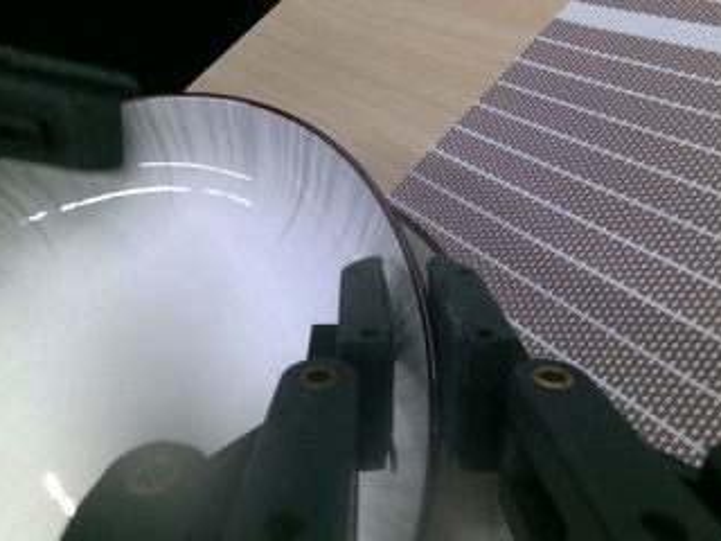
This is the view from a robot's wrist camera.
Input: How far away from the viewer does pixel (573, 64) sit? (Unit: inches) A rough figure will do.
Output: 7 inches
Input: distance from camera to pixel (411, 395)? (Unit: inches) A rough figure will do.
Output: 4 inches
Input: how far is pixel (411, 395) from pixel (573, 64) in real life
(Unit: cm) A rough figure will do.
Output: 15 centimeters
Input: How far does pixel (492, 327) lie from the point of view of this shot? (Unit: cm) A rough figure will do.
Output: 8 centimeters
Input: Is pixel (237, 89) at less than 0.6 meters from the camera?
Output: yes
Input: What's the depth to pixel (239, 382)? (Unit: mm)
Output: 159 millimeters
